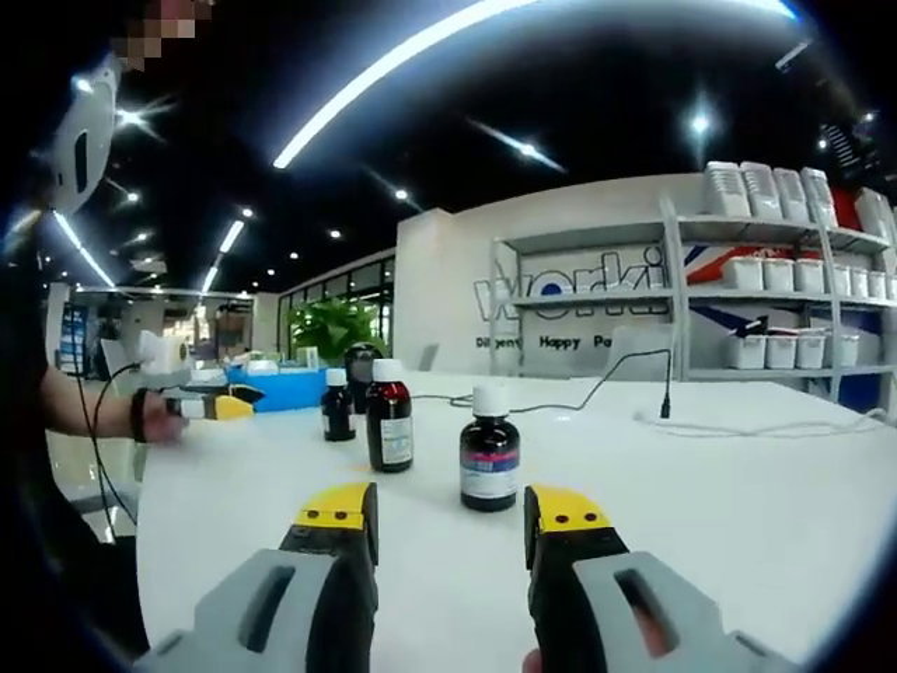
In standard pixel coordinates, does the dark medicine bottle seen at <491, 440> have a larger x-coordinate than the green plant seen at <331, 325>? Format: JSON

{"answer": "yes"}

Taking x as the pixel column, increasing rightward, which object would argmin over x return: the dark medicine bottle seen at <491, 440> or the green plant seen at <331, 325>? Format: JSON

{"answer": "the green plant"}

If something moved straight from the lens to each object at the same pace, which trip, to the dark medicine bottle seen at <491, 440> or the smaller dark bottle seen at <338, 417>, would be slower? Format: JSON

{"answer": "the smaller dark bottle"}

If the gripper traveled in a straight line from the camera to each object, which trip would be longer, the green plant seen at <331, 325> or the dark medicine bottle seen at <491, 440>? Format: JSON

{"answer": "the green plant"}

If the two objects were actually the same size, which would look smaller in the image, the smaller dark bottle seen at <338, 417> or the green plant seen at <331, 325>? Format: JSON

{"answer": "the green plant"}

